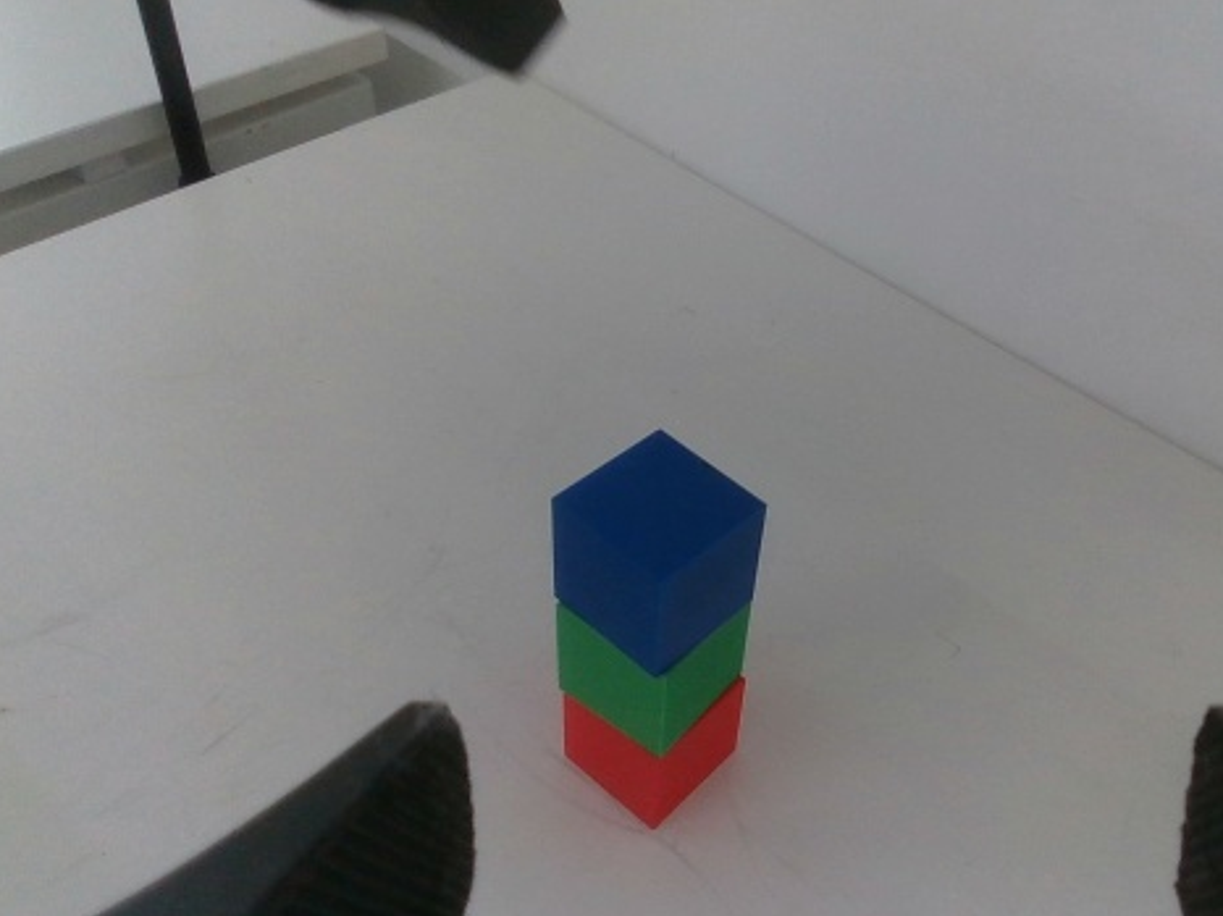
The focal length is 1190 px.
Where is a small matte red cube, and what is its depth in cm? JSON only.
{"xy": [652, 780], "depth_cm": 45.4}
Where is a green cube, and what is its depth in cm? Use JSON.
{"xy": [652, 704], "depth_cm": 41.7}
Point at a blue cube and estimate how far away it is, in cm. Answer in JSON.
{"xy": [657, 520], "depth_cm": 37.9}
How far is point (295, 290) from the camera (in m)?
0.672
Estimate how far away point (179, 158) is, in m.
0.789
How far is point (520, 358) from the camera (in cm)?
64.5
